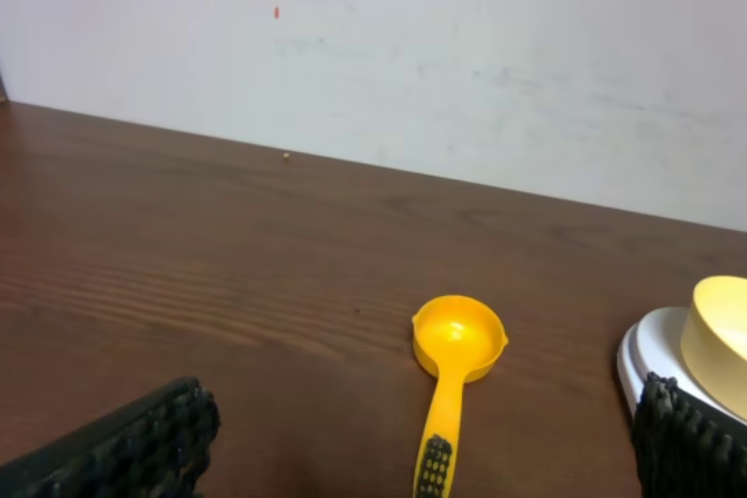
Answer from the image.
Depth-wise, along the approach, the white scale @ (649, 353) lies in front of the fingers by 0.182 metres.
The yellow scoop @ (461, 339) lies ahead of the gripper tips, along the gripper axis, by 0.206 metres.
Lining my fingers up with the white scale @ (649, 353) takes a sideways move of 0.156 metres right.
